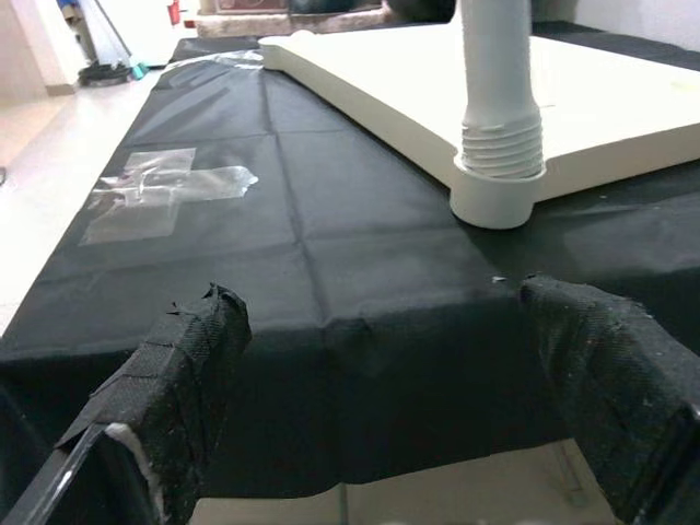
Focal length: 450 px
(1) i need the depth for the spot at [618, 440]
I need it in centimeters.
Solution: It's roughly 7.1 centimeters from the lens.
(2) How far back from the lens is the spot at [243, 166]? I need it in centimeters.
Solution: Close to 37.6 centimeters.
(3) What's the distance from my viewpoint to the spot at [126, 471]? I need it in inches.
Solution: It's roughly 2.4 inches from the lens.
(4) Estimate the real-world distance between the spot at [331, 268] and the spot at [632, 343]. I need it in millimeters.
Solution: It comes to 196 millimeters.
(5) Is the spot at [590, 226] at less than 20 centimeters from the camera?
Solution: Nope
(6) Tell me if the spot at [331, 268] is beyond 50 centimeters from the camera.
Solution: Nope
